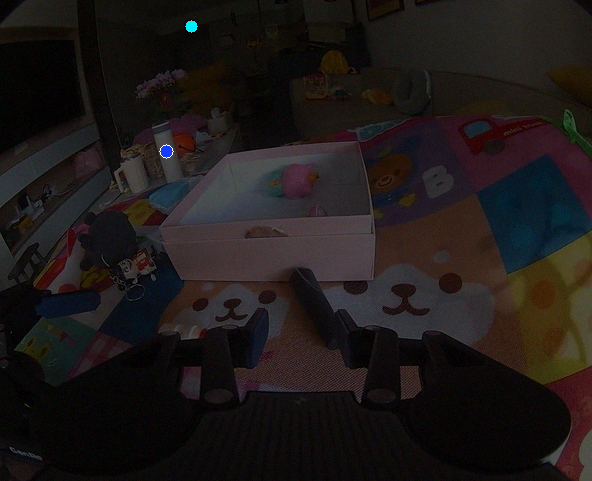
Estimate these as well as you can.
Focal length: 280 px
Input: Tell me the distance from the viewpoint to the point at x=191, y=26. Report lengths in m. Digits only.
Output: 3.952
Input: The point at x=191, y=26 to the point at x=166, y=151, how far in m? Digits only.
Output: 5.609
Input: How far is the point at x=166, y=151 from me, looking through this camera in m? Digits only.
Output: 0.808
